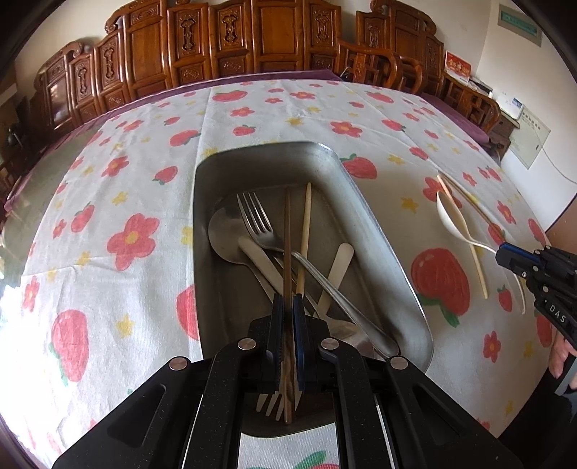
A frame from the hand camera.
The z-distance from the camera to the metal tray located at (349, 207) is 17.7 centimetres.
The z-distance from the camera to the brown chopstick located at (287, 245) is 17.2 centimetres.
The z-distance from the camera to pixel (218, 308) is 15.4 centimetres.
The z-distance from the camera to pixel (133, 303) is 15.4 centimetres.
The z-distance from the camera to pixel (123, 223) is 20.1 centimetres.
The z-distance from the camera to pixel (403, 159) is 28.4 centimetres.
